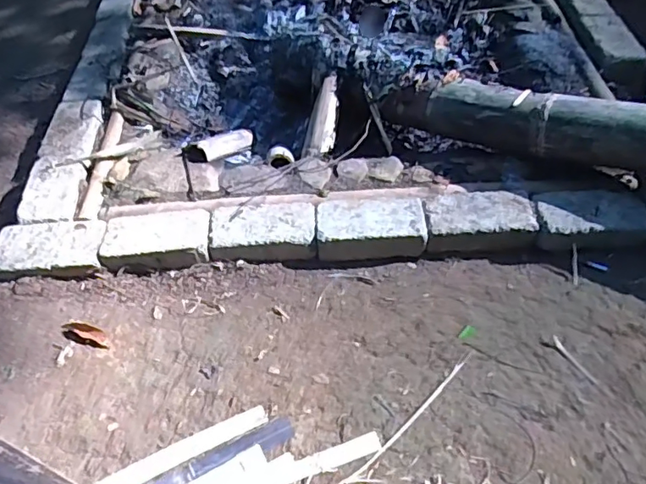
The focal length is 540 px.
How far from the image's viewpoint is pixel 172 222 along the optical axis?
42.24 inches

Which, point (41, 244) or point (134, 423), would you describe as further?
point (41, 244)

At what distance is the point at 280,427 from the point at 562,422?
0.435 metres

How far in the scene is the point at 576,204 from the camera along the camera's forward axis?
3.477 ft

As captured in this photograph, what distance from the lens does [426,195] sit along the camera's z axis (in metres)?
1.104

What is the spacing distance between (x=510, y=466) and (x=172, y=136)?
0.998 m

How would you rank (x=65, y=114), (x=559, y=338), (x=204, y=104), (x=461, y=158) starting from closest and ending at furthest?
(x=559, y=338) < (x=461, y=158) < (x=65, y=114) < (x=204, y=104)

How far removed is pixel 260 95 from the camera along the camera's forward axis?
57.88 inches

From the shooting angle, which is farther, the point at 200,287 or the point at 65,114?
the point at 65,114

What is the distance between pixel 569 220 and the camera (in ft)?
3.377

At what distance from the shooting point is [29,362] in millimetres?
951

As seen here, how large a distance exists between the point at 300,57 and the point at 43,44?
0.922 meters

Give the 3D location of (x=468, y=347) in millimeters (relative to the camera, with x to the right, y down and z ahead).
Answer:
(250, 181, 947)

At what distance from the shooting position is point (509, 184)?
3.620 ft

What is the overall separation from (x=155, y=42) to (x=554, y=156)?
3.667 ft

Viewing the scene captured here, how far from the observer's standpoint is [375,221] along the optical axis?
3.437 ft

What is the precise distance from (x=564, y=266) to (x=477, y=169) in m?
0.264

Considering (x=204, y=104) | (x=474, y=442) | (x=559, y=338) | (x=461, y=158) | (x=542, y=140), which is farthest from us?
(x=204, y=104)

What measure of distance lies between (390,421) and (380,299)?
232 millimetres

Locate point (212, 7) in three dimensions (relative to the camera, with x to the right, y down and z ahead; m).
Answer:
(-0.351, -0.749, 1.725)

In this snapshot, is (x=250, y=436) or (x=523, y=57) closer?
(x=250, y=436)

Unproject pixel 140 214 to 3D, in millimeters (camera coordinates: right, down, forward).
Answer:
(-378, -57, 1116)

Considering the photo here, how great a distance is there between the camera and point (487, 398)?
885mm
